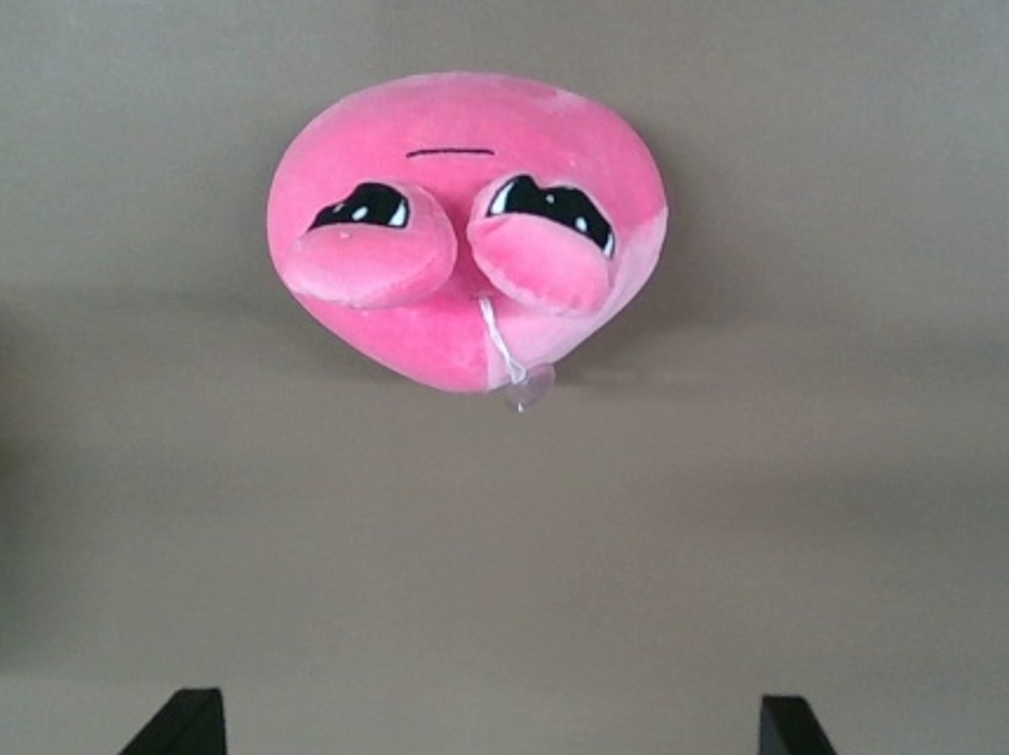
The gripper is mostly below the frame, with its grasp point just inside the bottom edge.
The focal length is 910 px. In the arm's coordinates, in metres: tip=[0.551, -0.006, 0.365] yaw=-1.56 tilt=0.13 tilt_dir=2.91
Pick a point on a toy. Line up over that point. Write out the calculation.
Toy: at (470, 219)
Spot straight below the gripper: (556, 337)
Offset right in the image: about -0.026 m
Offset up in the image: about 0.077 m
Image right, in the arm's axes = (cos(yaw), sin(yaw)) = (cos(-1.56), sin(-1.56)) = (0.011, -1.000)
Image up, in the arm's axes = (-sin(yaw), cos(yaw)) = (1.000, 0.011)
Move = offset right * image right + offset up * image up = -0.026 * (0.011, -1.000) + 0.077 * (1.000, 0.011) = (0.077, 0.027) m
Target = tip + move = (0.551, -0.006) + (0.077, 0.027) = (0.628, 0.021) m
Length of the move = sqrt(0.077^2 + 0.027^2) = 0.082 m
Already lined up (within 0.02 m)? 0.082 >= 0.02, so no
